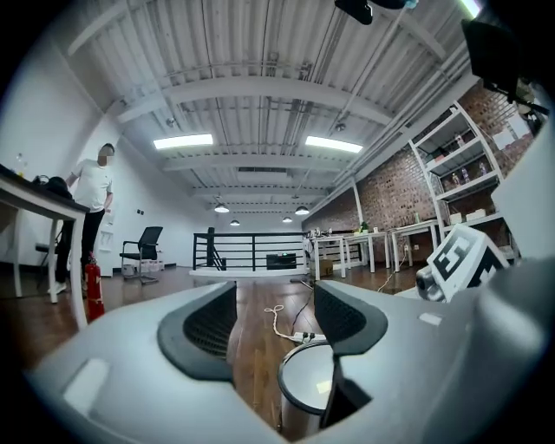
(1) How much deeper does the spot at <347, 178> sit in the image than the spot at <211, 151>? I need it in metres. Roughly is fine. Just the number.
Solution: 0.8
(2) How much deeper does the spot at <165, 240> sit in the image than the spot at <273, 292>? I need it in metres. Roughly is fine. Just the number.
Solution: 1.4
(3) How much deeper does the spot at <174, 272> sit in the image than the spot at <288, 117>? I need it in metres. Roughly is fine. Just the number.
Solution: 0.3
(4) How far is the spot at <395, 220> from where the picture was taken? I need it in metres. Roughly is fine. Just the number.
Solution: 2.2
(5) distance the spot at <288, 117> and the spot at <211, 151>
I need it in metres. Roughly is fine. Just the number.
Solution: 2.0
